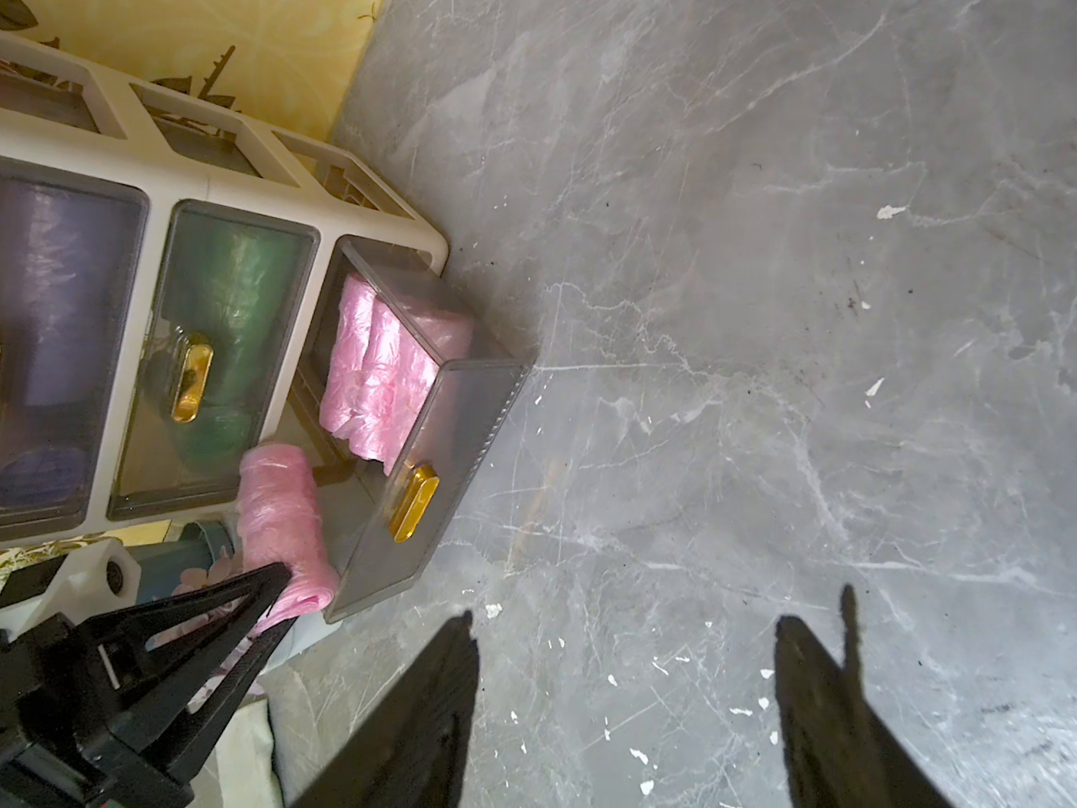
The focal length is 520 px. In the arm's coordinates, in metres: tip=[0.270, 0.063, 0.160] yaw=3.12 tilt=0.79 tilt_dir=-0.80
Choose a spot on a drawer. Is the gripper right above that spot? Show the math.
Drawer: pixel (19, 239)
Spot straight below the gripper: (830, 496)
Offset right in the image ≈ -0.269 m
Offset up in the image ≈ 0.099 m
Image right, in the arm's axes = (cos(yaw), sin(yaw)) = (cos(3.12), sin(3.12)) = (-1.000, 0.022)
Image up, in the arm's axes = (-sin(yaw), cos(yaw)) = (-0.022, -1.000)
Move = offset right · image right + offset up · image up = -0.269 · (-1.000, 0.022) + 0.099 · (-0.022, -1.000) = (0.267, -0.105) m
New position = tip + move = (0.270, 0.063) + (0.267, -0.105) = (0.537, -0.042) m
Length of the move = √(0.267² + (-0.105)²) = 0.287 m
Lined up (within 0.02 m)? 0.287 ≥ 0.02, so no
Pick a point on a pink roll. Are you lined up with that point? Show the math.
Pink roll: pixel (275, 495)
Spot straight below the gripper: (830, 496)
Offset right in the image ≈ -0.255 m
Offset up in the image ≈ -0.013 m
Image right, in the arm's axes = (cos(yaw), sin(yaw)) = (cos(3.12), sin(3.12)) = (-1.000, 0.022)
Image up, in the arm's axes = (-sin(yaw), cos(yaw)) = (-0.022, -1.000)
Move = offset right · image right + offset up · image up = -0.255 · (-1.000, 0.022) + (-0.013) · (-0.022, -1.000) = (0.255, 0.007) m
New position = tip + move = (0.270, 0.063) + (0.255, 0.007) = (0.525, 0.070) m
Length of the move = √(0.255² + 0.007²) = 0.255 m
Lined up (within 0.02 m)? 0.255 ≥ 0.02, so no
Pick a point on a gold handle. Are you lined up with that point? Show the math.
Gold handle: pixel (424, 479)
Spot straight below the gripper: (830, 496)
Offset right in the image ≈ -0.203 m
Offset up in the image ≈ -0.006 m (measured parallel to the ground, though from here the point appears above the landing spot)
Image right, in the arm's axes = (cos(yaw), sin(yaw)) = (cos(3.12), sin(3.12)) = (-1.000, 0.022)
Image up, in the arm's axes = (-sin(yaw), cos(yaw)) = (-0.022, -1.000)
Move = offset right · image right + offset up · image up = -0.203 · (-1.000, 0.022) + (-0.006) · (-0.022, -1.000) = (0.203, 0.002) m
New position = tip + move = (0.270, 0.063) + (0.203, 0.002) = (0.473, 0.065) m
Length of the move = √(0.203² + 0.002²) = 0.203 m
Lined up (within 0.02 m)? 0.203 ≥ 0.02, so no
